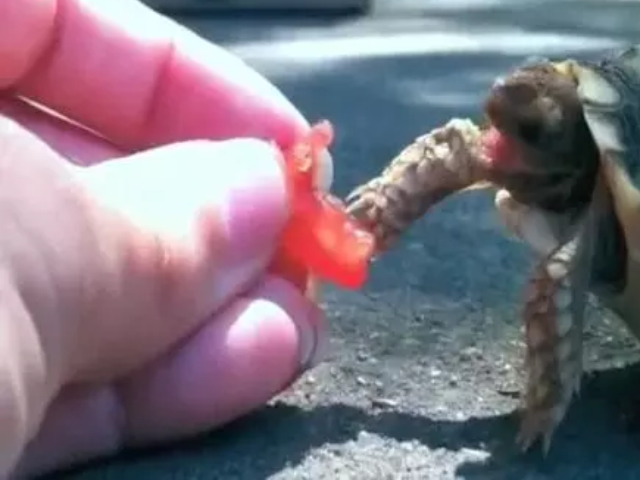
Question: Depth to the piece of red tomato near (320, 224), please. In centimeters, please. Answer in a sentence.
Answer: The piece of red tomato near (320, 224) has a depth from the camera of 36.1 centimeters.

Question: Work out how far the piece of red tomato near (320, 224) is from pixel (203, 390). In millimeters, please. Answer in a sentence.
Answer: Between the piece of red tomato near (320, 224) and pixel (203, 390), the distance is 30 millimeters.

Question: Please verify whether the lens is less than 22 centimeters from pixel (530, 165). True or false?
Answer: false

